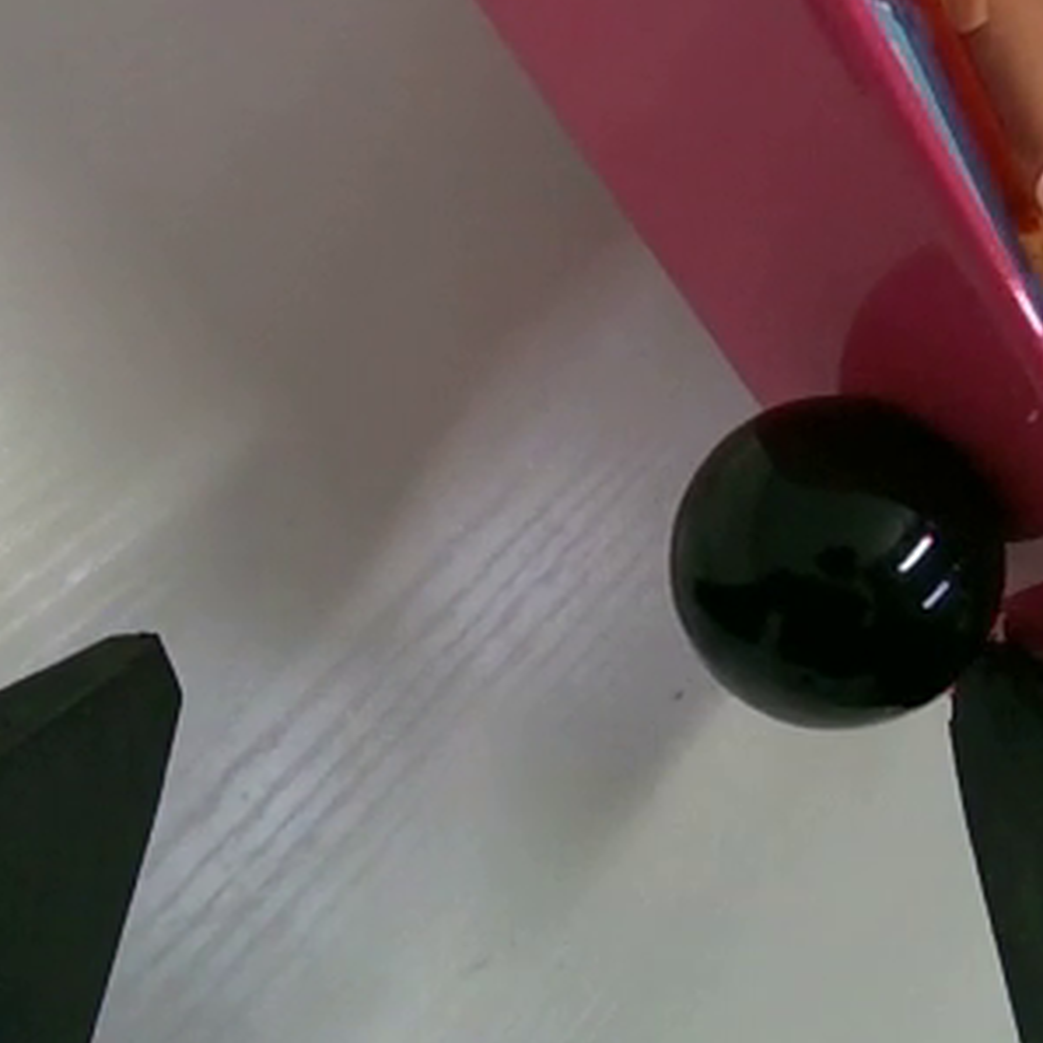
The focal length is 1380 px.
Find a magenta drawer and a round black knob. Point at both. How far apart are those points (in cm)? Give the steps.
Magenta drawer: at (764, 166), depth ≈ 10.9 cm
Round black knob: at (834, 551), depth ≈ 10.6 cm
Offset across the image ≈ 3.1 cm
Depth offset = 10.9 - 10.6 = 0.3 cm
Straight-line distance = √(offset across the image² + depth offset²) = √(3.1² + 0.3²) = 3.1 cm
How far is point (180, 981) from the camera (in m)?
0.211
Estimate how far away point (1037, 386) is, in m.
0.104
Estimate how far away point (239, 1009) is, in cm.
21.7
